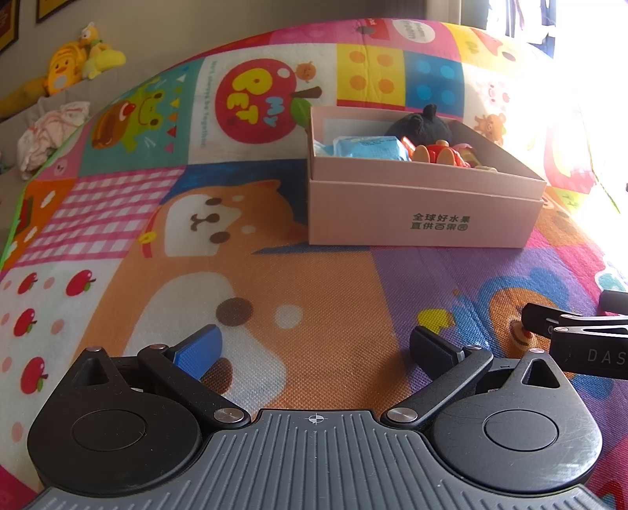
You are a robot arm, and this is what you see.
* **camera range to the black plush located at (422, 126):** 27.4 centimeters
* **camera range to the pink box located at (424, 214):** 20.0 centimeters
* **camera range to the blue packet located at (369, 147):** 23.1 centimeters
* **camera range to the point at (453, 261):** 20.9 centimeters
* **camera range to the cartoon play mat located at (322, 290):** 18.5 centimeters
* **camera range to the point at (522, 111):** 36.9 centimeters
